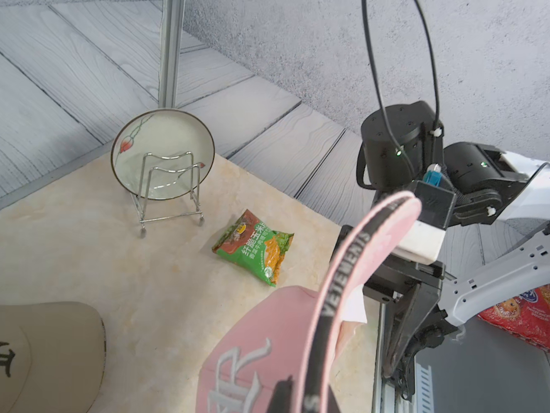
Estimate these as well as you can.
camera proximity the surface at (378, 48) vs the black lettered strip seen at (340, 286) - The black lettered strip seen at (340, 286)
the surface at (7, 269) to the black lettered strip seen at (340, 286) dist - 53.5 cm
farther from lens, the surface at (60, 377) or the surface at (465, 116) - The surface at (465, 116)
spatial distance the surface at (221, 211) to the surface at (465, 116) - 57.2 cm
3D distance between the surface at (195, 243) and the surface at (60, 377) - 27.2 cm
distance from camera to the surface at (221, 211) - 64.3 cm
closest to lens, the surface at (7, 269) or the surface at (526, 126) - The surface at (7, 269)
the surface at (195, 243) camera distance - 55.8 cm
